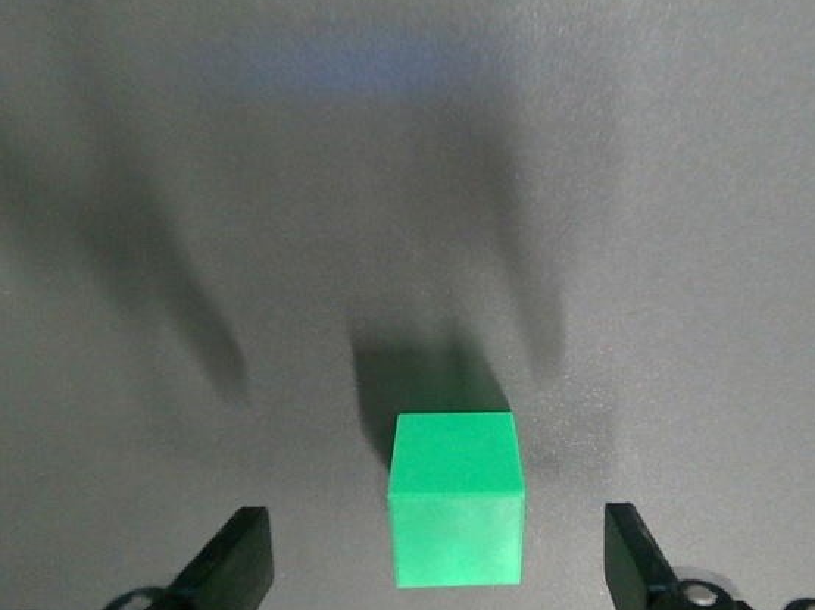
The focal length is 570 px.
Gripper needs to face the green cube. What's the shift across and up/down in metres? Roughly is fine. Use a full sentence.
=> To line the gripper up with the green cube, it should move 0.01m right and 0.02m up.
